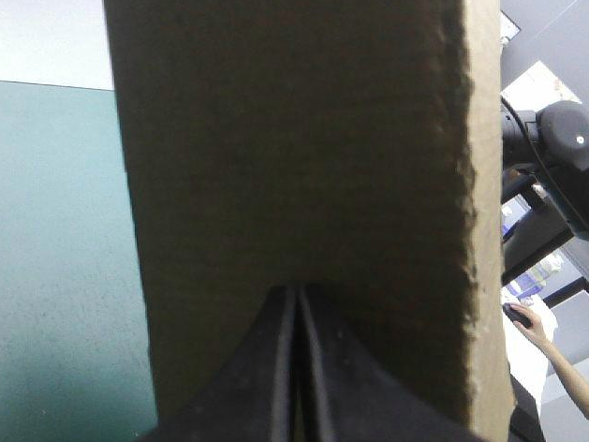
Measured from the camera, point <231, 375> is 3.1 inches away.
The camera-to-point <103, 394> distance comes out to 16.8 inches.
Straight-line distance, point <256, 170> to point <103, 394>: 15.1 inches.
